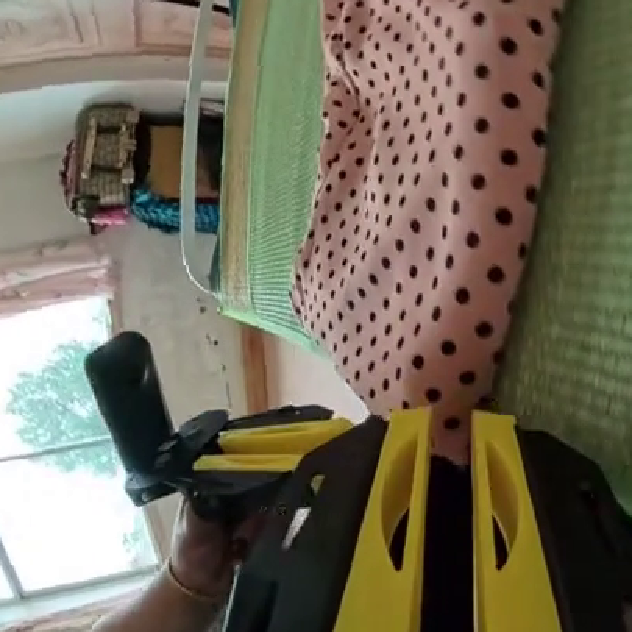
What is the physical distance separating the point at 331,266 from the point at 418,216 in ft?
0.429

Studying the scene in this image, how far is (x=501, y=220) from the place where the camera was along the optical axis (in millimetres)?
205

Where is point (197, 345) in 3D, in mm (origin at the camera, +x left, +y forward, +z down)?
(1022, 3799, 221)

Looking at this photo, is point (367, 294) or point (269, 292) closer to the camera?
point (367, 294)

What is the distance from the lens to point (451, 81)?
221 millimetres

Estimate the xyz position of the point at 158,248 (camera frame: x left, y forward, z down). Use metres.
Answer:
(1.278, 3.563, -0.567)

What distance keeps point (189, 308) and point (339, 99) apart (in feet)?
11.450

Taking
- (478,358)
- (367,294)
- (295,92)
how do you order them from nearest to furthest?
(478,358) < (367,294) < (295,92)

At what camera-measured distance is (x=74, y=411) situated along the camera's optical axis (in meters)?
3.714

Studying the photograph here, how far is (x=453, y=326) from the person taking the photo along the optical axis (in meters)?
0.225

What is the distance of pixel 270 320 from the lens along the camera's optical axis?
0.713 metres

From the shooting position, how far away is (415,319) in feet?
0.826

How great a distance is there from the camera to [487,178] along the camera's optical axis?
0.203m

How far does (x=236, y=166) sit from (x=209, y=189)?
6.418ft

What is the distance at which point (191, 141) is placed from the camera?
4.037ft

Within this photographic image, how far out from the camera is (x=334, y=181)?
1.310ft

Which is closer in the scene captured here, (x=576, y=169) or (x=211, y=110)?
(x=576, y=169)

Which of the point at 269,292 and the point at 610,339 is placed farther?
the point at 269,292

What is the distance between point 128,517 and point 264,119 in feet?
13.897

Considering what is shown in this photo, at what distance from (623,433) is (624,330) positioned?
4.5cm

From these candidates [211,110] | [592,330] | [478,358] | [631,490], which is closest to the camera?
[631,490]

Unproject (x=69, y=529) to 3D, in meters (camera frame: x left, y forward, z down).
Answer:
(2.581, 3.772, 1.871)

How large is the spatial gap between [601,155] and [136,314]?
149.37 inches
